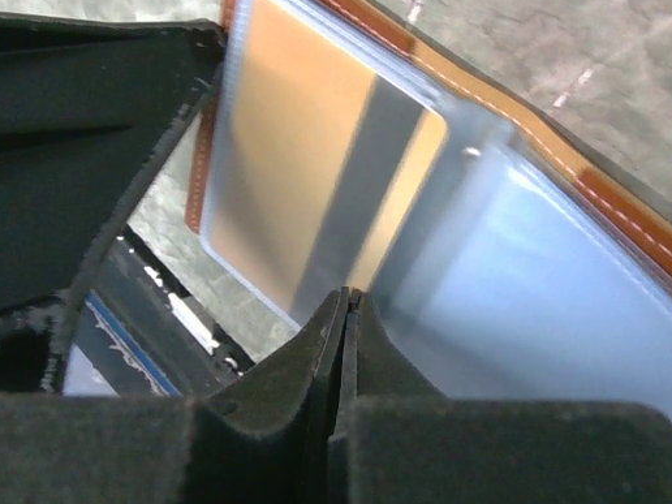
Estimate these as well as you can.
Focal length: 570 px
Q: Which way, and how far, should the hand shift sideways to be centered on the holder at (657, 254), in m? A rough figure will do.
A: I'd say 0.06 meters right.
